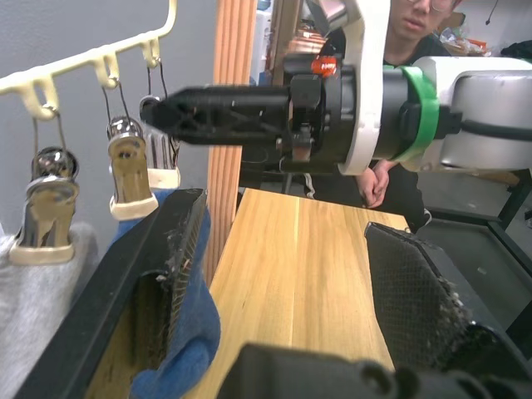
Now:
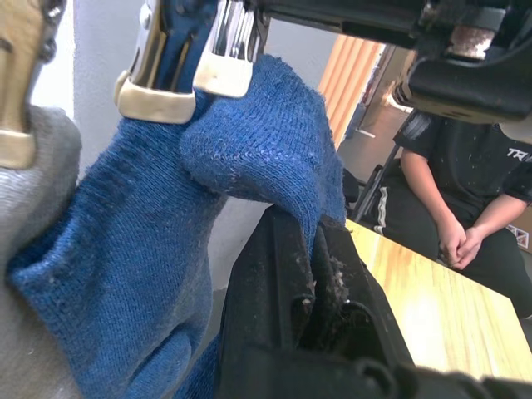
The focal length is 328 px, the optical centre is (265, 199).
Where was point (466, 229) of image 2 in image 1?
[371, 168]
